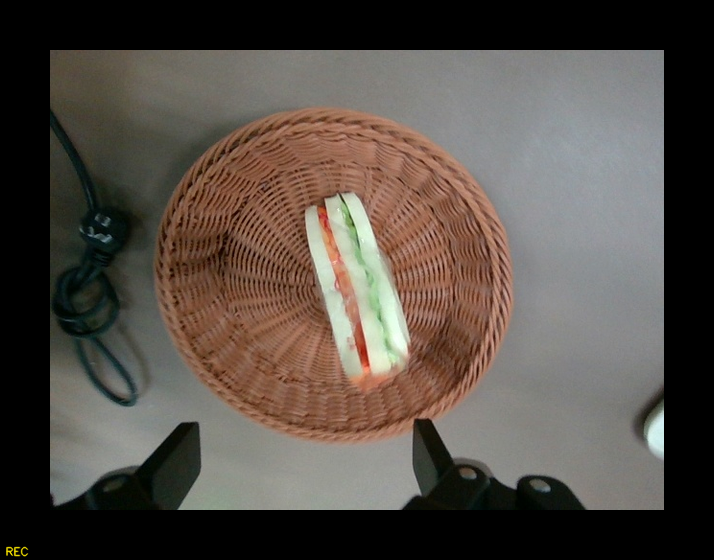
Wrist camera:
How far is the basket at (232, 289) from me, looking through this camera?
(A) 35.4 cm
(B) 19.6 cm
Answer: A
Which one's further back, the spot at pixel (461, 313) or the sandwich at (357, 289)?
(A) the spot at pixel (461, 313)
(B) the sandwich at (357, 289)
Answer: A
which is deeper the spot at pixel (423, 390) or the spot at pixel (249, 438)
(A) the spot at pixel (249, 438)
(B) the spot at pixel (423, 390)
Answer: A
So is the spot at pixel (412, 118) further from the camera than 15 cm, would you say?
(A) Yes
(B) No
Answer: A
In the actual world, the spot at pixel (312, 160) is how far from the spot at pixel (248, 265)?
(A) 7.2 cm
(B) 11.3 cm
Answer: B
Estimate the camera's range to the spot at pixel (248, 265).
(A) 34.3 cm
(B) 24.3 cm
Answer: A
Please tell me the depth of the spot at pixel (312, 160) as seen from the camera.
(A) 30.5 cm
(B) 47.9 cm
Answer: A
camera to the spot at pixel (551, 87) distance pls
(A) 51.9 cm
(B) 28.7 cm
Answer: B
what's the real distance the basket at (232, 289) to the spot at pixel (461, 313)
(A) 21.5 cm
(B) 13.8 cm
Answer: A
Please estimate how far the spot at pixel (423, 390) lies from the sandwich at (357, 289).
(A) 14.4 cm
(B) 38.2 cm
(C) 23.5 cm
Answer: A
